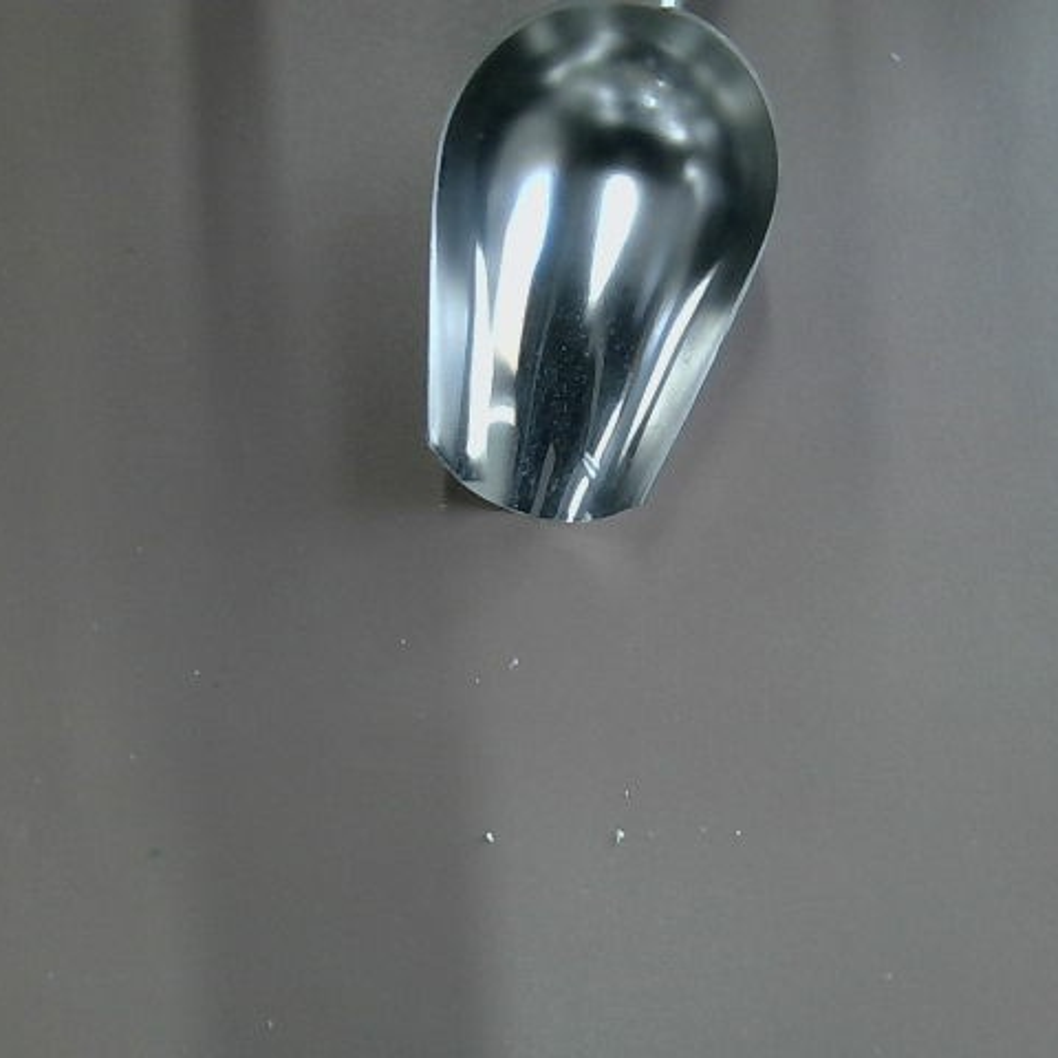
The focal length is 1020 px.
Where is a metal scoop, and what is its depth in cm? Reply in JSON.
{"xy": [609, 155], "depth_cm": 29.8}
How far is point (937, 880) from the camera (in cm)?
31.4
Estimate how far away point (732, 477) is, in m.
0.321
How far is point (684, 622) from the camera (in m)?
0.320
